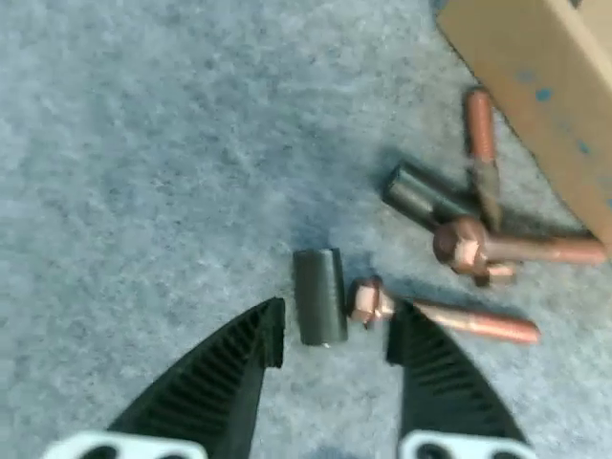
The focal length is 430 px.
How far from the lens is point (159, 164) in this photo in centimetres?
16.3

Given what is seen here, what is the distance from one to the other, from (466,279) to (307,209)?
6.8 cm

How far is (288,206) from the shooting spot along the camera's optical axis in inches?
6.55

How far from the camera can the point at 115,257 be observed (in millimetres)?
162

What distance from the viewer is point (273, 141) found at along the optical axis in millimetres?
166

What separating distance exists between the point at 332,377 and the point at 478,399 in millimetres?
87

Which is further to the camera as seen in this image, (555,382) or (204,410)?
(555,382)

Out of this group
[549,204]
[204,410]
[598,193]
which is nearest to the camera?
[204,410]

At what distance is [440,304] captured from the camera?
16.3 centimetres

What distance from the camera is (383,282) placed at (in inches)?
6.63

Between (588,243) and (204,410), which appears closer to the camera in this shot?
(204,410)

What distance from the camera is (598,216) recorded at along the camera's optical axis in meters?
0.161

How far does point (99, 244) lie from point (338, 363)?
0.101 m

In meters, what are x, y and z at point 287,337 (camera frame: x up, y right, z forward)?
(-0.041, -0.011, 0.166)

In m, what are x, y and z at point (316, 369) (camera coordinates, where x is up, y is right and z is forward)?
(-0.054, 0.000, 0.166)

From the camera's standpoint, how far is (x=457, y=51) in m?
0.170

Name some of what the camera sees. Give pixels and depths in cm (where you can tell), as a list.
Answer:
- bolt [445, 318]
- loose sleeve [320, 295]: 15.4 cm
- desk [144, 143]: 16.3 cm

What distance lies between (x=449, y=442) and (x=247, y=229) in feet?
0.357
